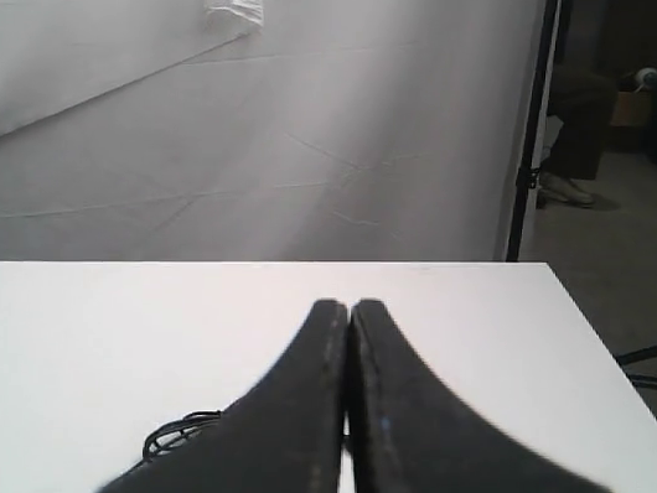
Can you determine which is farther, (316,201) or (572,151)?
(572,151)

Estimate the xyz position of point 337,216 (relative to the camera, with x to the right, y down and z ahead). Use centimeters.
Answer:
(1.9, -6.1, 121.1)

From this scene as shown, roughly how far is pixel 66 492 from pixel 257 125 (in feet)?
2.622

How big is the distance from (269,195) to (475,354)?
0.690m

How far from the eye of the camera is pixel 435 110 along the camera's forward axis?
1.156 metres

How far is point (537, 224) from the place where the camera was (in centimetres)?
262.8

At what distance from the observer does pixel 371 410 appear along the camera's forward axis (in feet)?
0.257

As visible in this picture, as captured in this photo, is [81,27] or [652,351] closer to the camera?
[81,27]

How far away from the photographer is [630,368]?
1717 mm

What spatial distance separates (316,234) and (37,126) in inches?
21.32

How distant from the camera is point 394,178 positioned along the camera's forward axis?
47.10 inches

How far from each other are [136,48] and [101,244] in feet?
1.280

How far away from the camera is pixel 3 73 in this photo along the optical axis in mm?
1028

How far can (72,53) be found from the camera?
1029 millimetres

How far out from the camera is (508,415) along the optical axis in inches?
19.86

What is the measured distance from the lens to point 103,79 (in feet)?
3.464

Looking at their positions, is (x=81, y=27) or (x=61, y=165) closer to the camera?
(x=81, y=27)

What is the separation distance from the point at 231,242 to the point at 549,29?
28.62 inches

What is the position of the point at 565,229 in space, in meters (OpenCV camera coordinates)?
(1.008, -0.072, 2.589)

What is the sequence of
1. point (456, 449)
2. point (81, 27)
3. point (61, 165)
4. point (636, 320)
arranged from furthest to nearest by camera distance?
1. point (636, 320)
2. point (61, 165)
3. point (81, 27)
4. point (456, 449)

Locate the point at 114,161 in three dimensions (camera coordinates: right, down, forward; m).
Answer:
(-0.394, -0.157, 1.131)

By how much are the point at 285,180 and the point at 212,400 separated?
0.710 metres

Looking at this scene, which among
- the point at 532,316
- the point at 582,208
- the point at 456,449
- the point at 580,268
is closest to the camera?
the point at 456,449
